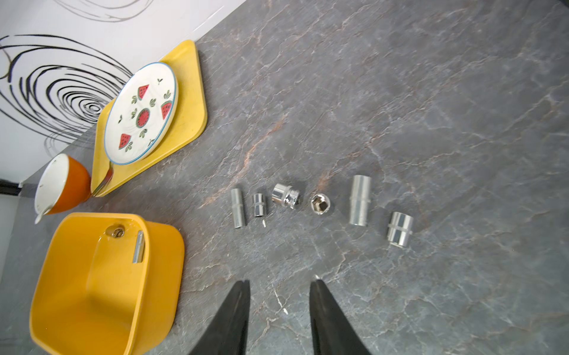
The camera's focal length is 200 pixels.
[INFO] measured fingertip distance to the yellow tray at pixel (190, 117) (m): 0.33
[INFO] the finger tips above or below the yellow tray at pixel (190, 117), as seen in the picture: below
